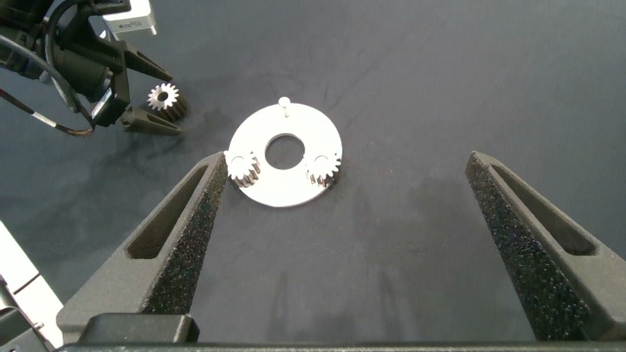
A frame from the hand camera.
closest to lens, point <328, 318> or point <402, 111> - Point <328, 318>.
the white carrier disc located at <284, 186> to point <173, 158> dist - 5.9 inches.
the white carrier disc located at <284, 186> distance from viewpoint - 14.5 inches.
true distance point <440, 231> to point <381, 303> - 3.9 inches.
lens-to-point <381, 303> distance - 12.5 inches.
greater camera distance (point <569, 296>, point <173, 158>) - Point <173, 158>.
